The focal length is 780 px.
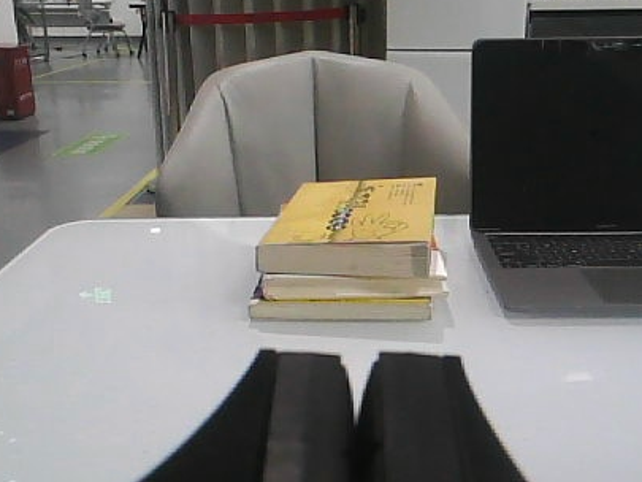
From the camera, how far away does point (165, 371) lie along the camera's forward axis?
57.2cm

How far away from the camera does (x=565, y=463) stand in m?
0.45

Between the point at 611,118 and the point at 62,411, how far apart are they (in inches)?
23.60

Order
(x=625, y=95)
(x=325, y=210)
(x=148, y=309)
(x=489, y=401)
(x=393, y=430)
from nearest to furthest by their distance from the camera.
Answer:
(x=393, y=430)
(x=489, y=401)
(x=148, y=309)
(x=325, y=210)
(x=625, y=95)

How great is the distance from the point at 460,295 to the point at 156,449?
0.32m

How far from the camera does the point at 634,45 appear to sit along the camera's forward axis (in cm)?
78.9

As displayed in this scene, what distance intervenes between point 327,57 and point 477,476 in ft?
3.86

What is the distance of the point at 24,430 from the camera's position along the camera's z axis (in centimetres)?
50.4

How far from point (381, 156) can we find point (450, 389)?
109.6cm

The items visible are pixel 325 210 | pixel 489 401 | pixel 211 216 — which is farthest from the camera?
pixel 211 216

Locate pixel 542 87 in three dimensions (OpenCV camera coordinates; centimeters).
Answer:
(23.1, -15.9, 79.9)

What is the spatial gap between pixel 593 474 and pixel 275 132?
82.1cm

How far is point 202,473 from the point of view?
85 mm

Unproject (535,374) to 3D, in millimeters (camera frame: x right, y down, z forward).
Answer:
(153, 96, 552)

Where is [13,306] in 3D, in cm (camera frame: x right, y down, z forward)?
(-26.8, 5.7, 69.9)

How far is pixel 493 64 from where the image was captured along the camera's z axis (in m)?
0.80

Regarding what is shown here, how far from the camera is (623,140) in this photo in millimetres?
806

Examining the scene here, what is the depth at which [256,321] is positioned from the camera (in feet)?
2.13

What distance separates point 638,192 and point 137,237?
21.42 inches

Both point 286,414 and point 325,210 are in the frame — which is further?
point 325,210

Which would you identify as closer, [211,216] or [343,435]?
[343,435]

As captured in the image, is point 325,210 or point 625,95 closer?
point 325,210

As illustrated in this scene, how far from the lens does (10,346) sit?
62.3cm
